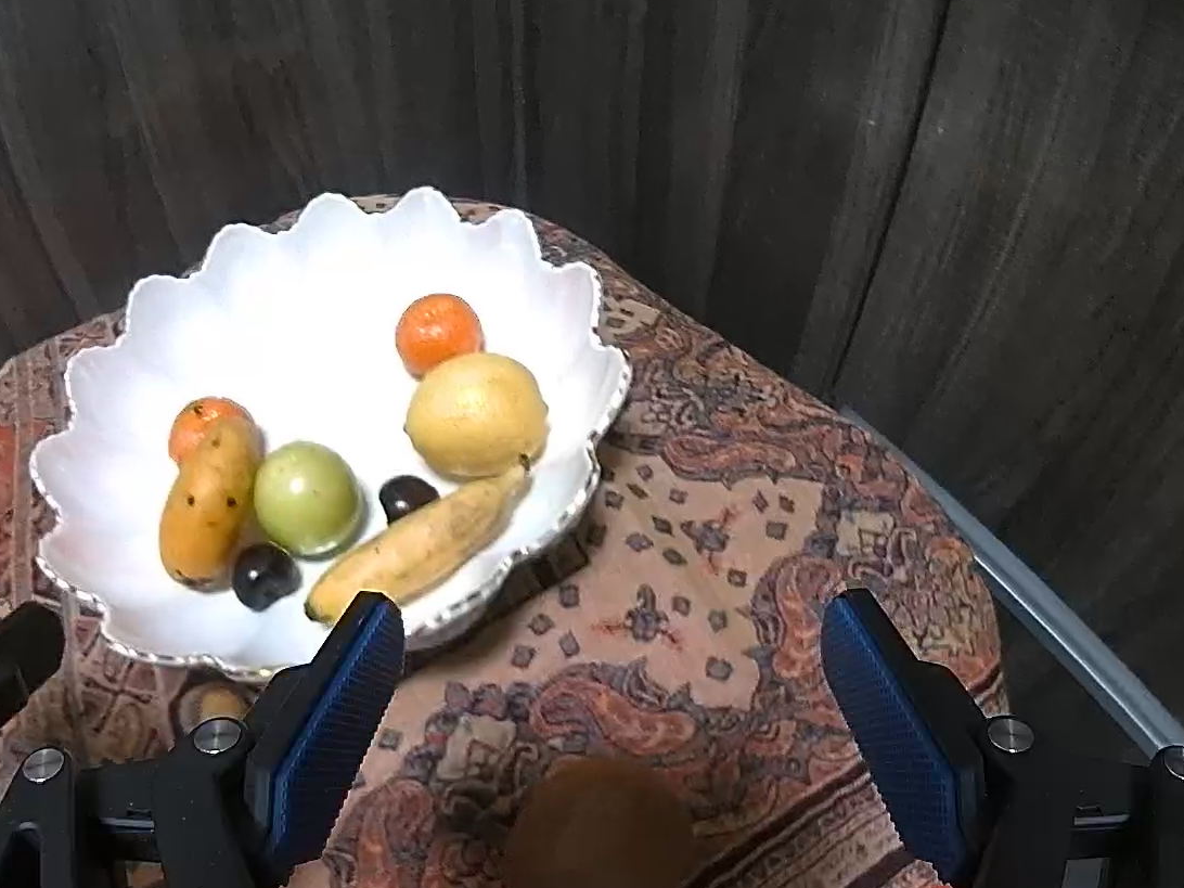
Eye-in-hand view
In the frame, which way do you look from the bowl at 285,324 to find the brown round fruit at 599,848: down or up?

down

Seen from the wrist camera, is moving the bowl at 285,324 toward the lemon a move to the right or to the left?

right

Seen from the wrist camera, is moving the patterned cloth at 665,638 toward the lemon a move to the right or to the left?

left

